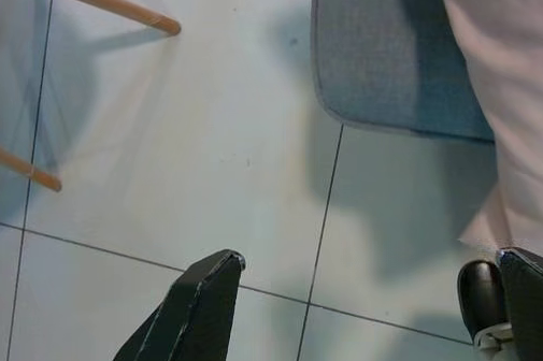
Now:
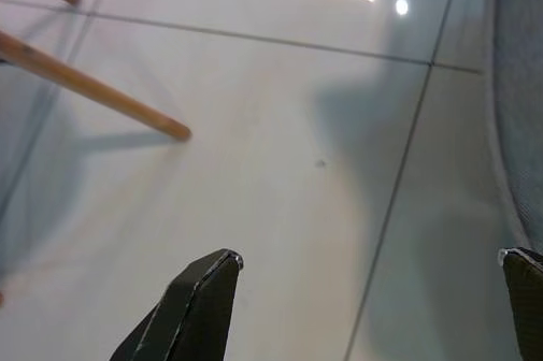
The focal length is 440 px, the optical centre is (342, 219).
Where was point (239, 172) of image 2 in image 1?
[228, 58]
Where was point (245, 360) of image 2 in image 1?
[257, 203]
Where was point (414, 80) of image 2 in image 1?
out of view
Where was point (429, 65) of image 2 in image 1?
out of view
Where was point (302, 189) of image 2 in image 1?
[282, 67]
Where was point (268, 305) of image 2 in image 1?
[268, 162]
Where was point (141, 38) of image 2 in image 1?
out of view
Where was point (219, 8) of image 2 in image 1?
out of view
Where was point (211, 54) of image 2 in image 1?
out of view
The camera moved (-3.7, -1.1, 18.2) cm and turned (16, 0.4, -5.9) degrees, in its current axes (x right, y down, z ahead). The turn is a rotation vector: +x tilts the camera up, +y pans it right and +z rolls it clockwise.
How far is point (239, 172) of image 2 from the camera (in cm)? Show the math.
Same point in image 1: (228, 58)
Lens distortion: small
Without the rotation = (228, 58) rotated by (-16, -0.4, 5.9) degrees = (242, 177)
Disparity in y = 177 - 172 = 5 px, too small to triangulate
Depth by eye: about 65.3 cm
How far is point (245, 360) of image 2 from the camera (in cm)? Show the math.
Same point in image 1: (257, 203)
Lens distortion: small
Without the rotation = (257, 203) rotated by (-16, -0.4, 5.9) degrees = (247, 319)
Disparity in y = 319 - 360 = -41 px
Pixels from centre = 319 - 219 = 100 px
Depth = (focal length * move down - pixels from centre * move ahead) / disparity = (440 * (-1.1) - 100 * 18.2) / (-41) = (-484 - 1820) / (-41) = -2304 / (-41) = 56.2 cm
